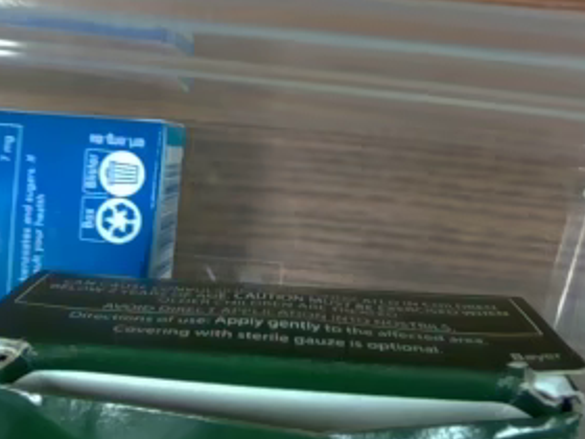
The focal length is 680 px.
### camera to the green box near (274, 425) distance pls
64 mm.

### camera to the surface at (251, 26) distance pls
169 mm.

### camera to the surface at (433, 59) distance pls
168 mm.

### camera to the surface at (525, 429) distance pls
64 mm.

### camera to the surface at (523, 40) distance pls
167 mm.

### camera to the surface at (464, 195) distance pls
170 mm.

